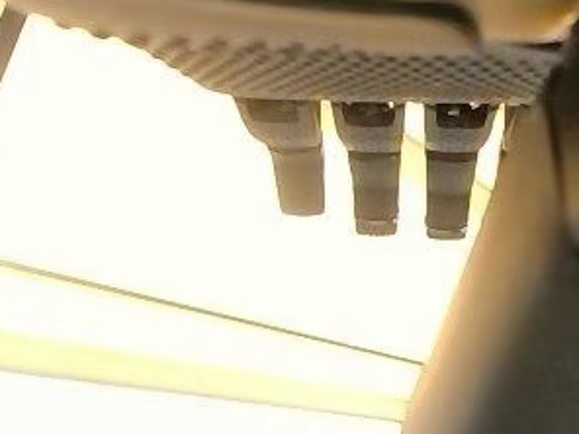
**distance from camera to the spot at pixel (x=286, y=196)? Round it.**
6 inches

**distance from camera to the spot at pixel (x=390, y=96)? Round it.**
3 inches

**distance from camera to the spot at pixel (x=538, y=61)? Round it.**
3 inches

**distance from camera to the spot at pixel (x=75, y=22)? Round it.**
3 inches

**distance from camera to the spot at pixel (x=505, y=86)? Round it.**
3 inches

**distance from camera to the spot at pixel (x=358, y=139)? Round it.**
6 inches

